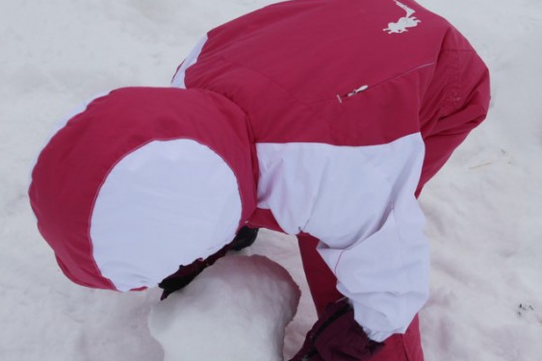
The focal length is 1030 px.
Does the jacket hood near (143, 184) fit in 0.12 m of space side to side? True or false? False.
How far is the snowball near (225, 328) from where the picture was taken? Approximately 142.3 cm.
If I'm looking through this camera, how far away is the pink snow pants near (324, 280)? Approximately 150.5 cm.
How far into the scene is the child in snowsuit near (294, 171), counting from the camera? Approximately 127.0 cm.
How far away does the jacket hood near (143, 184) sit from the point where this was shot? Approximately 113.5 cm.
